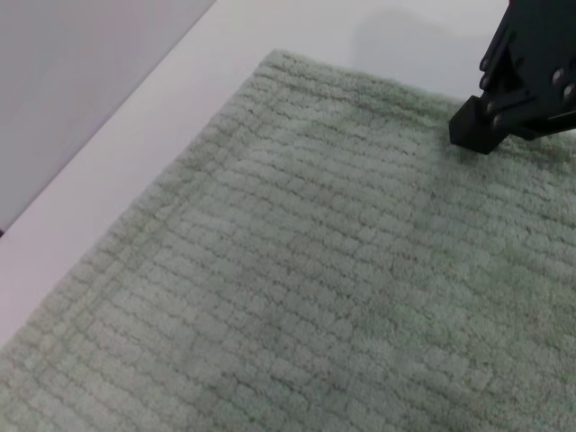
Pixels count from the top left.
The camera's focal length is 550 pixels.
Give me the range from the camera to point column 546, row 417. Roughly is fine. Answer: ~194 millimetres
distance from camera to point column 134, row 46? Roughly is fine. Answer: ~341 millimetres
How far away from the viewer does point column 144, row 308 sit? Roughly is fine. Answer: ~252 millimetres
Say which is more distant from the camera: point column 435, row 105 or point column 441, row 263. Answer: point column 435, row 105
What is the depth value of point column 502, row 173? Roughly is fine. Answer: ~250 millimetres
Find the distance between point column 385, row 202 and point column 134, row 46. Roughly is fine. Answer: ~191 millimetres
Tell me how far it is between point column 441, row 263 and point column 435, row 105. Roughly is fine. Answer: ~89 millimetres
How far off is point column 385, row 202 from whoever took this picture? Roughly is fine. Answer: ~256 millimetres
